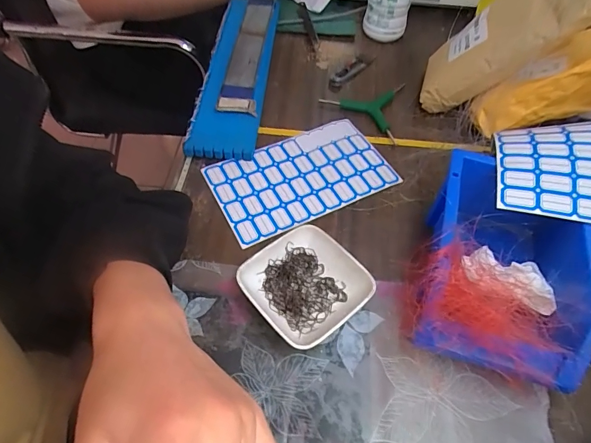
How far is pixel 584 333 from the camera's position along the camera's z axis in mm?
280

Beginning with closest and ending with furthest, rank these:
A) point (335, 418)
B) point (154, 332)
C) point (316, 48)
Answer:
point (154, 332), point (335, 418), point (316, 48)

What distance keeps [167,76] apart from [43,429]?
63.9 cm

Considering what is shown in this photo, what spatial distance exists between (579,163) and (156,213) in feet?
1.217

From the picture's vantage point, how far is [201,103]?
493 mm

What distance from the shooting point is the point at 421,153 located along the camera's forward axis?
18.57 inches

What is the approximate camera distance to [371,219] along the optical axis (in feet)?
1.392

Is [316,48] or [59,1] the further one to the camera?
[59,1]

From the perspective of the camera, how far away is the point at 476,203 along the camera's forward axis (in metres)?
0.341

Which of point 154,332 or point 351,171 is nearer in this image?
point 154,332

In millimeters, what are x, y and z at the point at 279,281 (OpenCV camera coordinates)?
(-15, 56, 364)

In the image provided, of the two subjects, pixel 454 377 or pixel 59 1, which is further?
pixel 59 1

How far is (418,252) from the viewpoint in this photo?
31.3 cm

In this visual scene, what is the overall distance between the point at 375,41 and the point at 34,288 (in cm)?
57.7

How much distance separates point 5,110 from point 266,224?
0.234 m

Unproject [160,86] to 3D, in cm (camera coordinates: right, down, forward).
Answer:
(-28.0, -28.1, 81.5)

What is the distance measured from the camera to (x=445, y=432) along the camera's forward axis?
0.989 feet

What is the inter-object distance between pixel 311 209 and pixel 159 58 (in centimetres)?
52.7

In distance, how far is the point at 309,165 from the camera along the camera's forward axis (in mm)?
461

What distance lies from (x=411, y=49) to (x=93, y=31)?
0.537 meters

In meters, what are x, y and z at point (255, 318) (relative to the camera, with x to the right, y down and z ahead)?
(-0.035, 0.086, 0.347)

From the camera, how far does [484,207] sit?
0.339 meters

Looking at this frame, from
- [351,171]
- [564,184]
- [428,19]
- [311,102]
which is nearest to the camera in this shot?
[564,184]
